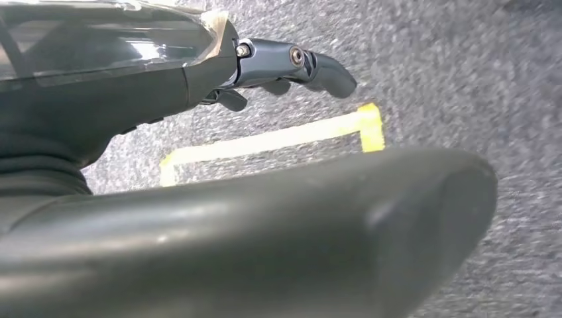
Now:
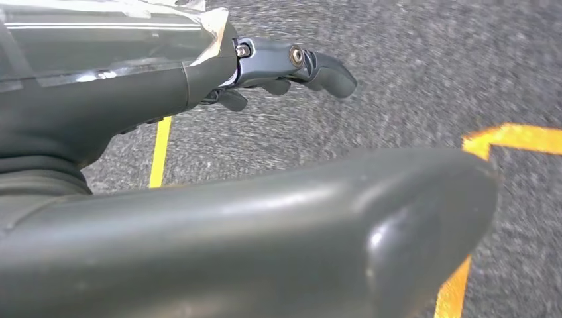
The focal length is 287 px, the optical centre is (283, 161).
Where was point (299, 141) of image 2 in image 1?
hidden
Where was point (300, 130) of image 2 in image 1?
hidden
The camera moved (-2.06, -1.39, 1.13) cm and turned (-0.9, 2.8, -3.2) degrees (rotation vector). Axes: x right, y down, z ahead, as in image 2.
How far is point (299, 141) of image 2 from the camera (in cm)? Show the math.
Match in image 1: hidden, so can't triangulate
Depth by eye ≈ 41.6 cm
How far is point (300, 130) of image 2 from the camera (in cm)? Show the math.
Match in image 1: hidden, so can't triangulate
Depth by eye ≈ 41.5 cm
